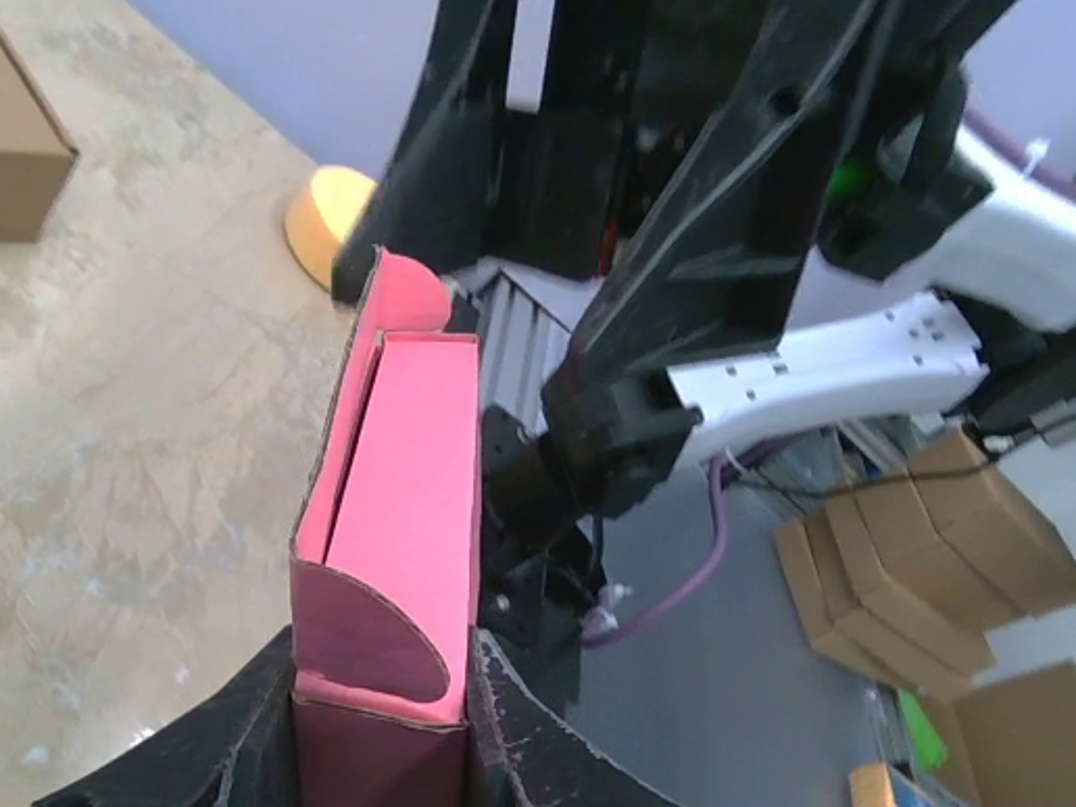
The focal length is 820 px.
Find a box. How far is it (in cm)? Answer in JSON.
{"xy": [393, 524], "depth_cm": 13.9}
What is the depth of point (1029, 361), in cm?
48.2
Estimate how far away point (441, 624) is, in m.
0.121
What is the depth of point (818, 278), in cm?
69.2
